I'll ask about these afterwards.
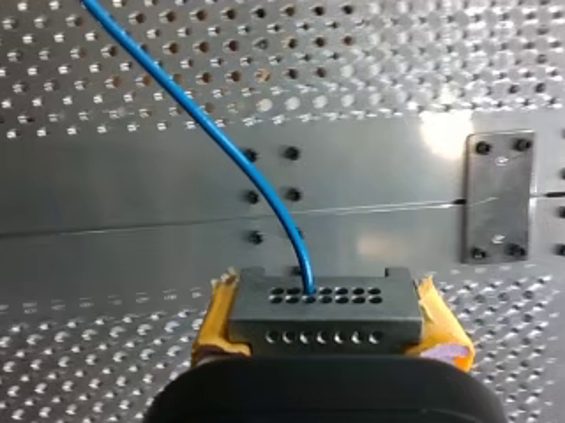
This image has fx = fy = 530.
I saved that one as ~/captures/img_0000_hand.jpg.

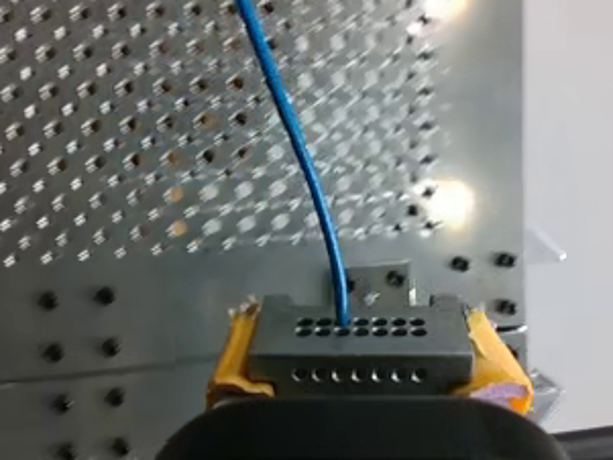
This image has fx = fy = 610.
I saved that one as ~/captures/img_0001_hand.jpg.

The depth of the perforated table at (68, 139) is 13.9 in.
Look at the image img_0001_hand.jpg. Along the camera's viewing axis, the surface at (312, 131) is 14.2 in out.
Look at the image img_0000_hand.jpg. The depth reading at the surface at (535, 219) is 15.8 in.
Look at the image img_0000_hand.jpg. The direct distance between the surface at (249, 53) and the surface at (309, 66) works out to 1.6 in.
